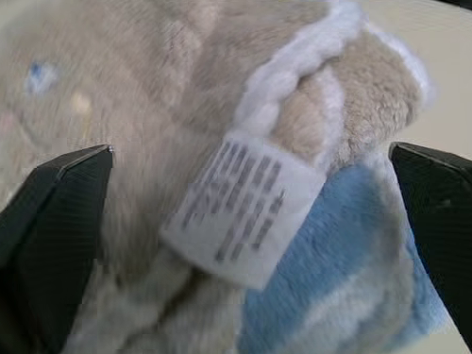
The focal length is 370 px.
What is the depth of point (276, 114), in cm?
9.0
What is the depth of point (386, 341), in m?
0.089
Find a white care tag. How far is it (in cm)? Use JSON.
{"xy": [233, 227], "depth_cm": 7.4}
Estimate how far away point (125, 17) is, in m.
0.133
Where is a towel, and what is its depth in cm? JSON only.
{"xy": [183, 43], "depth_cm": 12.6}
